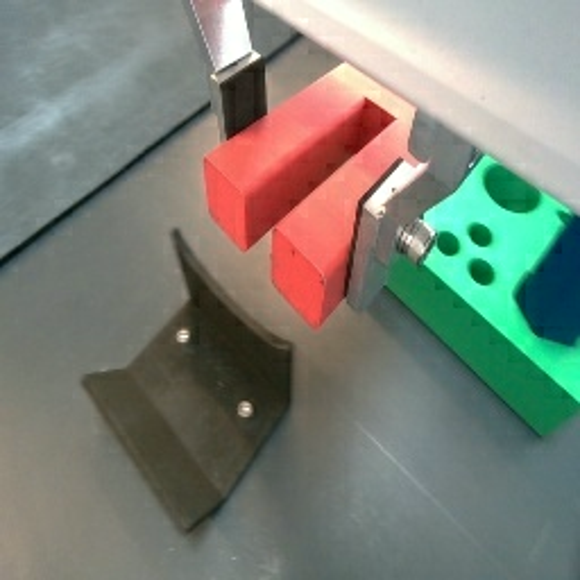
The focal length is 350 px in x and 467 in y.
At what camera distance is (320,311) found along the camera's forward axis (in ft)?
0.41

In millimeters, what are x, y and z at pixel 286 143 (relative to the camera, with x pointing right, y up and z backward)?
(1, 45, -145)

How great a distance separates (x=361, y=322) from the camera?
0.33m

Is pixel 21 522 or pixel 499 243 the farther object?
pixel 499 243

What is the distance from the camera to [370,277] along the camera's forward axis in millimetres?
121

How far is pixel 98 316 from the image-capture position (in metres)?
0.33

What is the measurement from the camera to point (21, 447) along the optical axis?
10.87 inches

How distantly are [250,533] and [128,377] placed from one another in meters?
0.14

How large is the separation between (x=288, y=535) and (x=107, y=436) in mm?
154

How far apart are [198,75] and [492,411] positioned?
0.44 m

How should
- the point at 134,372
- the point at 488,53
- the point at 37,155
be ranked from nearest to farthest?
the point at 488,53, the point at 134,372, the point at 37,155

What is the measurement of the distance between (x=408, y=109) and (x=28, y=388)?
13.02 inches

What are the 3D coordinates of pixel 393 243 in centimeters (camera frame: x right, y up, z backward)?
(3.5, 1.1, -11.2)

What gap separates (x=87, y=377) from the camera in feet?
0.86

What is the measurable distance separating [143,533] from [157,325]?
0.13 metres

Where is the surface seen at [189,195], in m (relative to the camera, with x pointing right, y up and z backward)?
(-0.106, 0.080, -0.399)

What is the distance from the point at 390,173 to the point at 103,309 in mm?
305

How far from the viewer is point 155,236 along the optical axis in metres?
0.37

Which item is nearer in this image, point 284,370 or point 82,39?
point 284,370

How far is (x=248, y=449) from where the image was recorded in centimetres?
26.9

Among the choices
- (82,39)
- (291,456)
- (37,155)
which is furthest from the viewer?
(82,39)

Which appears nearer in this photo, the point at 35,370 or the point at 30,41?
the point at 35,370

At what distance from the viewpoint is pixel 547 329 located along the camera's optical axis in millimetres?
255
